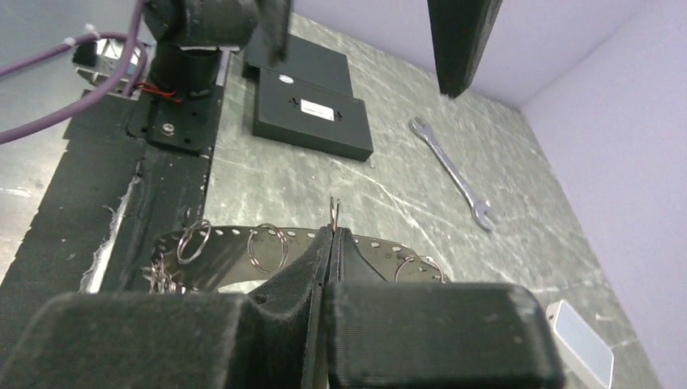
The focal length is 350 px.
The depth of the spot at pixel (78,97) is 338 mm.
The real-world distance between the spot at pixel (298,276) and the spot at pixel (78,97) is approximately 370 mm.
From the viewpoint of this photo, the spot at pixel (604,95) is 725 mm away.
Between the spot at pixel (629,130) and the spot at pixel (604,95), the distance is 101 mm.
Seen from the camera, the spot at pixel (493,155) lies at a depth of 687 mm.
